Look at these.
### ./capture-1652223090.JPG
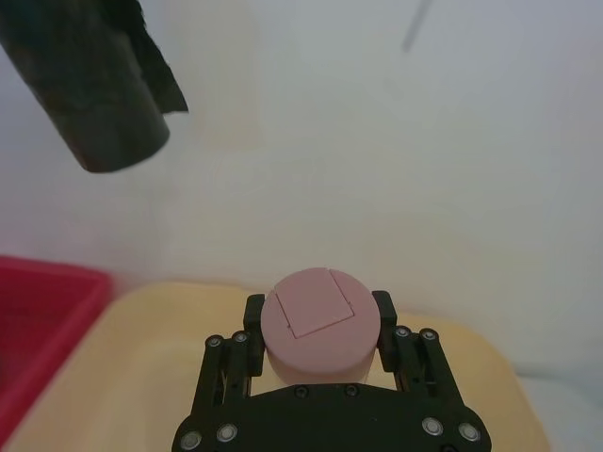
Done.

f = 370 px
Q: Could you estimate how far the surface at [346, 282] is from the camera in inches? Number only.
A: 6
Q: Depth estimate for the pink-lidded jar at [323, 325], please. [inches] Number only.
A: 6
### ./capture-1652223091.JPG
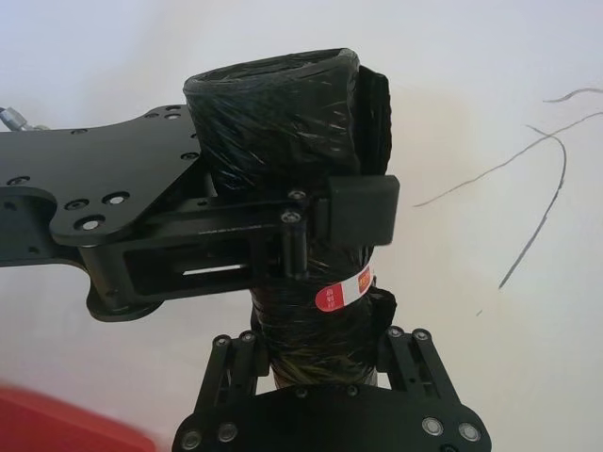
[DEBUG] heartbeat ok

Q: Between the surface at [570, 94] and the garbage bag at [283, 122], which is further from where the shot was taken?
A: surface at [570, 94]
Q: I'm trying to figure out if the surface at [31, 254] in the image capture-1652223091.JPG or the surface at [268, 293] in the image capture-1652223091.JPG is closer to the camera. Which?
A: surface at [31, 254] in the image capture-1652223091.JPG
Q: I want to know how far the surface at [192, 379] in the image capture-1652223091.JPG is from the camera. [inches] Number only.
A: 13
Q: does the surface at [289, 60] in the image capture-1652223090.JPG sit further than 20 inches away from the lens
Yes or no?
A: No.
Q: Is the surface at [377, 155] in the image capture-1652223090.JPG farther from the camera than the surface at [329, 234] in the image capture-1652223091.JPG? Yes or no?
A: Yes.
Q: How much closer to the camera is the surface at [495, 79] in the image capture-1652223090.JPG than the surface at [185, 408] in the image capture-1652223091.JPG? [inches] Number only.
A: 3
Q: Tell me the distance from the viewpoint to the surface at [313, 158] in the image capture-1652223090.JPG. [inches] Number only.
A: 12
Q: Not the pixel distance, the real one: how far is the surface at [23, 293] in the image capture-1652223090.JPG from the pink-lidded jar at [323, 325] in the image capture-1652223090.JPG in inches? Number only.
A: 14
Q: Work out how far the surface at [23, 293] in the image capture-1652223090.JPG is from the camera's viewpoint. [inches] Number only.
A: 14
